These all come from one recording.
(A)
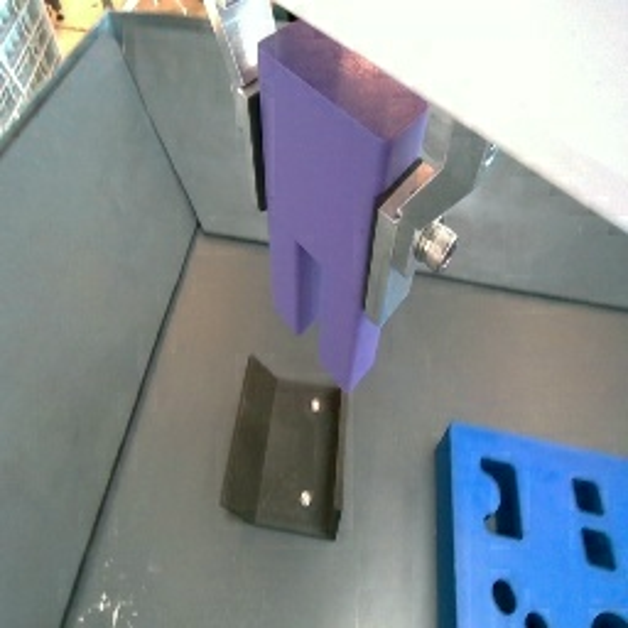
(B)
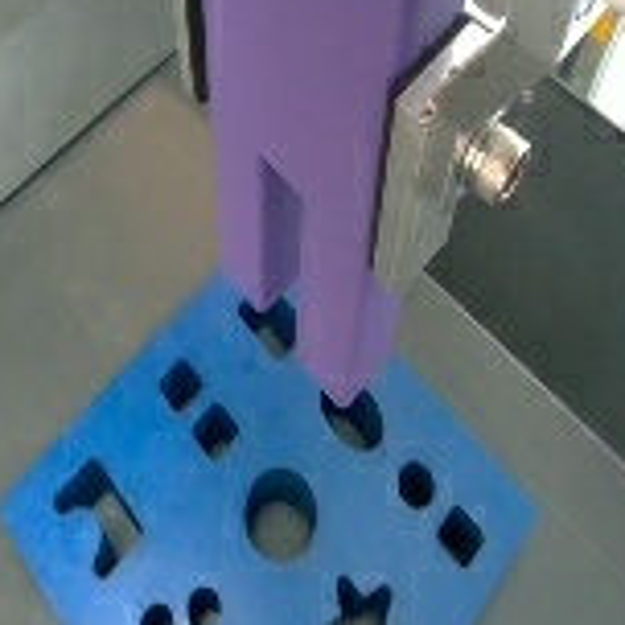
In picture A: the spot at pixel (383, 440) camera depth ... 40.6 cm
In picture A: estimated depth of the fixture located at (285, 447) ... 39.3 cm
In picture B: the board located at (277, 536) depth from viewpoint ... 41.9 cm
